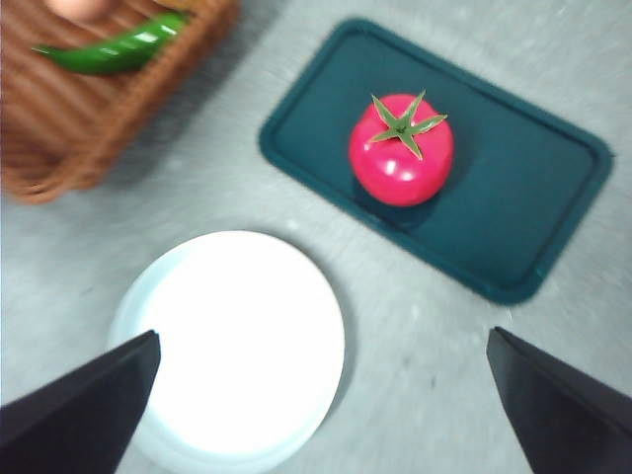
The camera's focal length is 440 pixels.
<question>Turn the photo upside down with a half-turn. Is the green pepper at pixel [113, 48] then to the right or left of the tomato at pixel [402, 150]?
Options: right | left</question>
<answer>right</answer>
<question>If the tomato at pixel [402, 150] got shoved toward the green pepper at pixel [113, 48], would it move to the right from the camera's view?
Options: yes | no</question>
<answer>no</answer>
